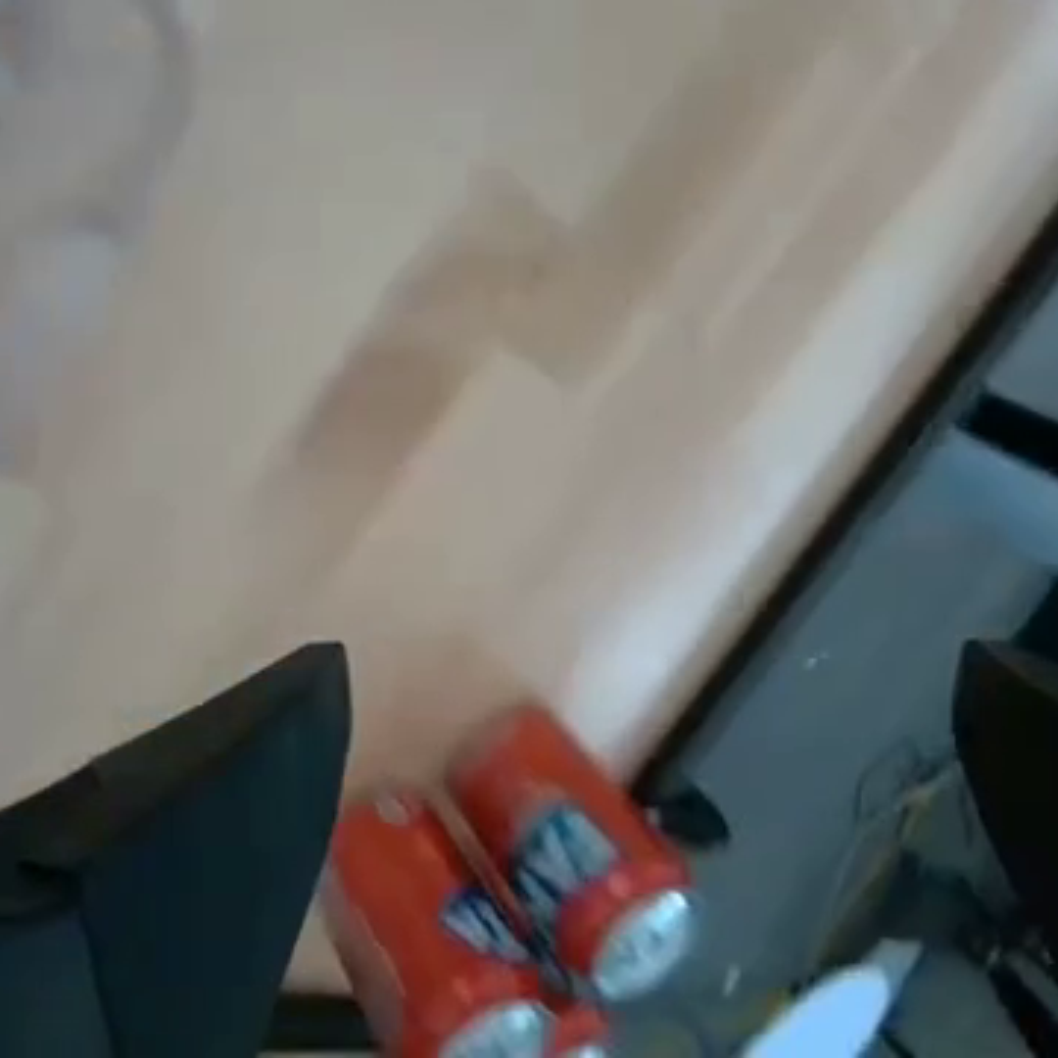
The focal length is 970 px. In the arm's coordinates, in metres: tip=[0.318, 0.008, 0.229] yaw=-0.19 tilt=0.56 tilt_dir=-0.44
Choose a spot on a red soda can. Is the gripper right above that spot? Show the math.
Red soda can: at (439, 965)
Spot straight below the gripper: (180, 262)
Gap right in the picture ≈ 0.032 m
Gap up in the picture ≈ -0.255 m
Picture right, in the arm's axes = (cos(yaw), sin(yaw)) = (cos(-0.19), sin(-0.19)) = (0.982, -0.189)
Picture up, in the arm's axes = (-sin(yaw), cos(yaw)) = (0.189, 0.982)
Move = gap right · picture right + gap up · picture up = 0.032 · (0.982, -0.189) + (-0.255) · (0.189, 0.982) = (-0.017, -0.256) m
New position = tip + move = (0.318, 0.008) + (-0.017, -0.256) = (0.301, -0.248) m
Distance to move = √((-0.017)² + (-0.256)²) = 0.257 m
Lined up (within 0.02 m)? 0.257 ≥ 0.02, so no
